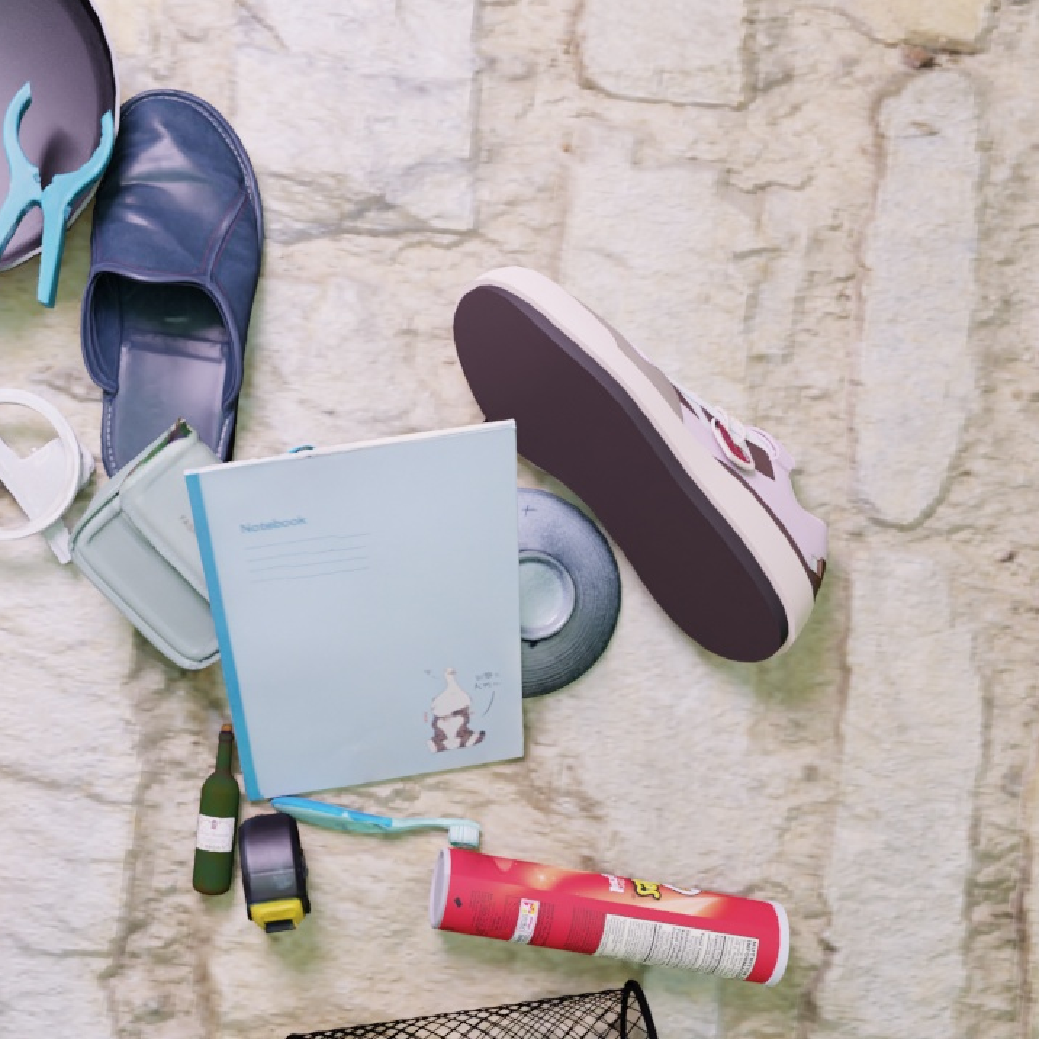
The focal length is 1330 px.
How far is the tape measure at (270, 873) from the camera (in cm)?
81.6
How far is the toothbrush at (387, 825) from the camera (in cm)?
84.4
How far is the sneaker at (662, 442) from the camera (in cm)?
82.0
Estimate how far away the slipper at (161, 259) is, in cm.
81.5
